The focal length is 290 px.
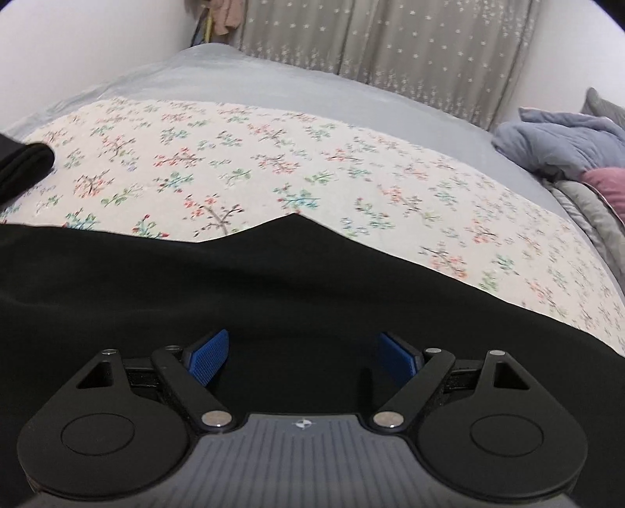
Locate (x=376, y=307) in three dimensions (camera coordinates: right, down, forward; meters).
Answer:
(0.047, 0.027, 0.184)

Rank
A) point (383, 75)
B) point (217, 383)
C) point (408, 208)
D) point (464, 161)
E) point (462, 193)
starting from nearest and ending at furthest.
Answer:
point (217, 383), point (408, 208), point (462, 193), point (464, 161), point (383, 75)

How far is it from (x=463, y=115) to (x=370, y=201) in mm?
2187

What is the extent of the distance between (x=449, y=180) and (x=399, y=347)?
37.4cm

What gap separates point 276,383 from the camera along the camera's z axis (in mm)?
141

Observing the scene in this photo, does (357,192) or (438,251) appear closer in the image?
(438,251)

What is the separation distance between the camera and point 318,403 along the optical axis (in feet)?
0.455

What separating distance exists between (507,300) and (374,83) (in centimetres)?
209.2

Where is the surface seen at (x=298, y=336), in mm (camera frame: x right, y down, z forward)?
(-3, 40, 161)

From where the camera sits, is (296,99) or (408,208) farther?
(296,99)

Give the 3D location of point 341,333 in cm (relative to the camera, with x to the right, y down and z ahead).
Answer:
(2.2, 4.0, 16.8)

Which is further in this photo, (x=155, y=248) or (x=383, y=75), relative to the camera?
(x=383, y=75)

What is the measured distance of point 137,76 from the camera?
0.613 m

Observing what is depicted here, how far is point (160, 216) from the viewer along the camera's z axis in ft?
0.724

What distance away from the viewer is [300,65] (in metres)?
1.751

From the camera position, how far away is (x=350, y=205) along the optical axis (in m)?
0.280

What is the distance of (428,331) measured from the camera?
0.591ft

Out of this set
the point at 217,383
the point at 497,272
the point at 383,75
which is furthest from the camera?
the point at 383,75

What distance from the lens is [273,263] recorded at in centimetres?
18.7

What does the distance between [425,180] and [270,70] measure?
0.772 meters

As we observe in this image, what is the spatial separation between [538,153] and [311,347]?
0.978 meters

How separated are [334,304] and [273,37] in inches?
88.42

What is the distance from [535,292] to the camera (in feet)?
0.802
